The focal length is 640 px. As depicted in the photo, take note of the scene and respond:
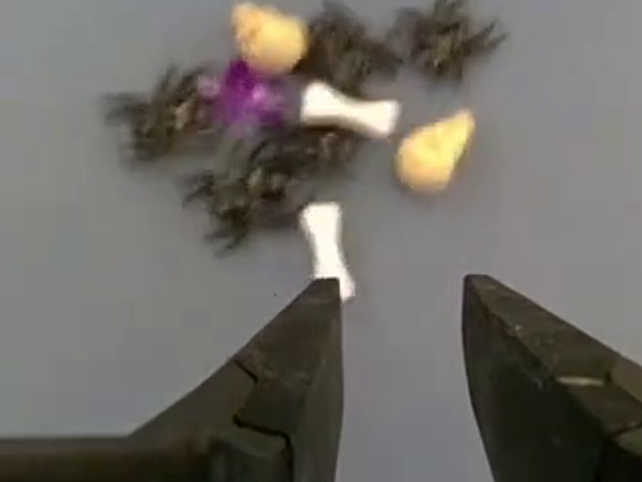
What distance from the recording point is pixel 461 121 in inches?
6.51

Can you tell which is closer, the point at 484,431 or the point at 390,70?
the point at 484,431

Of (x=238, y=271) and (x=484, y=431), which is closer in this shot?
(x=484, y=431)

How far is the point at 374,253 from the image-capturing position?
0.163 metres

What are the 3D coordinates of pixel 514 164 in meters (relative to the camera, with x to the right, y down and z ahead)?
(0.052, -0.021, 0.172)

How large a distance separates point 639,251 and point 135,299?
0.130 metres

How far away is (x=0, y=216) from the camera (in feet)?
0.520

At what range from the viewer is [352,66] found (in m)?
0.174

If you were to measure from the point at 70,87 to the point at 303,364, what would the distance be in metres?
0.125

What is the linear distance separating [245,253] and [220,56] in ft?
0.182

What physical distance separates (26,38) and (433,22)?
111 mm

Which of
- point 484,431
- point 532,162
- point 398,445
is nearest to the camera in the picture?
point 484,431

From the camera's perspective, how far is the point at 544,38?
0.599ft

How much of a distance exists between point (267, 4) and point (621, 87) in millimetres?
104

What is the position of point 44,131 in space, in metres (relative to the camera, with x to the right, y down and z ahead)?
(-0.071, -0.028, 0.165)

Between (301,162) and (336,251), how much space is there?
0.025 m

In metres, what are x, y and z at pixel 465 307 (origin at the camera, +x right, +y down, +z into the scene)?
(0.023, 0.011, 0.104)

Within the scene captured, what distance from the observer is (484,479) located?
15.2cm

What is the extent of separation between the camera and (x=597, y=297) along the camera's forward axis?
16.4 cm

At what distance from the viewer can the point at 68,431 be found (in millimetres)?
147

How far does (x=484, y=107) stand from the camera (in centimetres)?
17.6

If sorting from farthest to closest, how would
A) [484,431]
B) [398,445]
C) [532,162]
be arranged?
[532,162]
[398,445]
[484,431]

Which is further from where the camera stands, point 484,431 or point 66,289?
point 66,289
